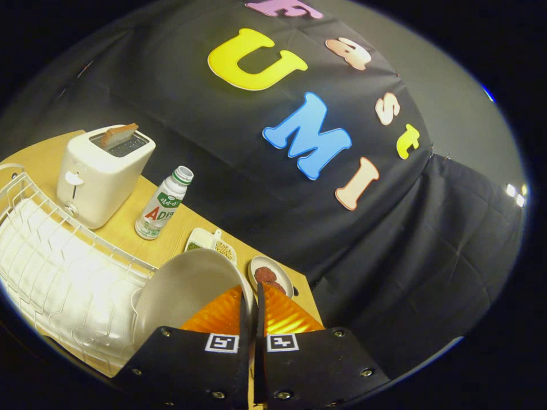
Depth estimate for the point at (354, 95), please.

Somewhere near 659 millimetres.

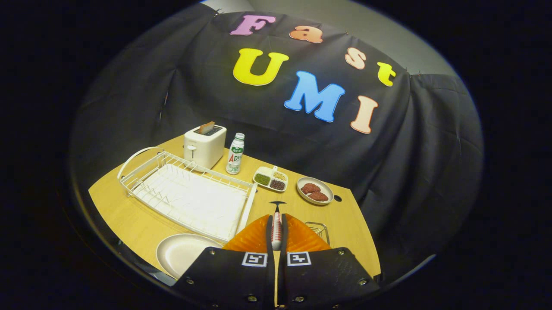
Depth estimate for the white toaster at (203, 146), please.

Somewhere near 451 millimetres.

